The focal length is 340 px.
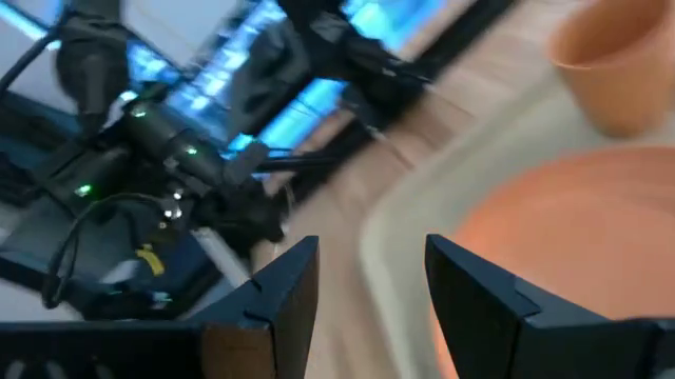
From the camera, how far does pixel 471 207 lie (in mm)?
374

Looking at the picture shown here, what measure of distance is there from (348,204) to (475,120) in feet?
0.705

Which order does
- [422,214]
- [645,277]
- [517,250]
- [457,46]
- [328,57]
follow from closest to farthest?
[645,277] < [517,250] < [422,214] < [328,57] < [457,46]

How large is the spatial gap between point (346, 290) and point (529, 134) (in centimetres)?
28.2

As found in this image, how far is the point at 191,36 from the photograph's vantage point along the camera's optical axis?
2573 millimetres

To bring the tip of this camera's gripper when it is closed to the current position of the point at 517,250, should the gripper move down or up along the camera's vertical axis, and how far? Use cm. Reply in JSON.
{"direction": "down", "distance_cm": 3.4}

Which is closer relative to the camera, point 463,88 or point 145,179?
point 145,179

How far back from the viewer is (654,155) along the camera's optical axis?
25.2 centimetres

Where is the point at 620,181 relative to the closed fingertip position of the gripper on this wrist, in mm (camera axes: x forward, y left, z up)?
(159, -209, 26)

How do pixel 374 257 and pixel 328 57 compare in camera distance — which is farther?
pixel 328 57

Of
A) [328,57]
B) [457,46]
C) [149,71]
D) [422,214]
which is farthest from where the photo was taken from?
[457,46]

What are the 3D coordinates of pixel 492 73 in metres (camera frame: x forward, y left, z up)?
(0.474, -0.207, 0.164)

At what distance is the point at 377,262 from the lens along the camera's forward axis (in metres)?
0.409

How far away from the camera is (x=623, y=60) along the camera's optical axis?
0.781 feet

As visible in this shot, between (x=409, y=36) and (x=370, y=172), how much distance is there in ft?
1.042

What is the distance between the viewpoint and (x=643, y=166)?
0.258 metres

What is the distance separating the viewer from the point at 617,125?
0.971 feet

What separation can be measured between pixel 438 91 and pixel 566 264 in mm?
336

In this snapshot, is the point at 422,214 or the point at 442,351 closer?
the point at 442,351

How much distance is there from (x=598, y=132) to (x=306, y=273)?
14.05 inches

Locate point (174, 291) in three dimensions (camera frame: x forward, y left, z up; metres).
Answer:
(0.733, 0.363, -0.217)

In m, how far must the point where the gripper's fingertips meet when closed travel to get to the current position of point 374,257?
0.313

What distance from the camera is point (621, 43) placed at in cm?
28.2

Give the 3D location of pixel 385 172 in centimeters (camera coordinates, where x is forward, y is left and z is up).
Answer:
(51.1, -6.3, 2.8)

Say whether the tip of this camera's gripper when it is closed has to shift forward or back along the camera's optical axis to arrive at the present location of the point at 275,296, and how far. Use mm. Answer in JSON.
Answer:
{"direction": "back", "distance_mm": 43}

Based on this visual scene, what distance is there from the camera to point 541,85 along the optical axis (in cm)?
38.6

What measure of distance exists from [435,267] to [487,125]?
351mm
